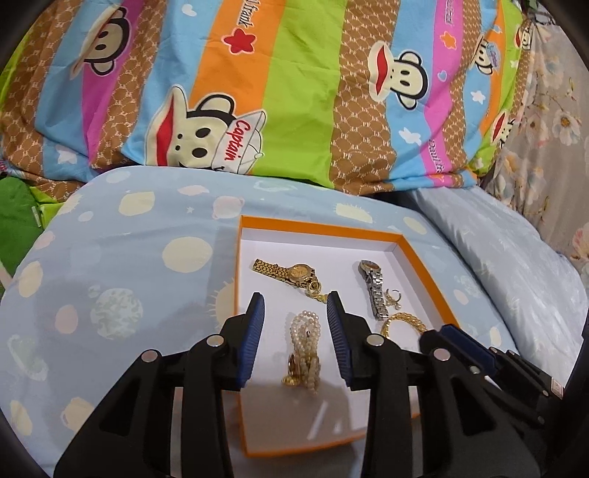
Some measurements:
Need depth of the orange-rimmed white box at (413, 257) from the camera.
25.4 centimetres
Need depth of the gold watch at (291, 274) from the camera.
21.1 centimetres
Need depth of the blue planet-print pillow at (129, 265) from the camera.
17.3 centimetres
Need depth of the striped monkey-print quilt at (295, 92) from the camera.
37.1 centimetres
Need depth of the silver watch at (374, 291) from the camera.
21.8 centimetres
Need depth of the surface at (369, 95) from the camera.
43.1 centimetres
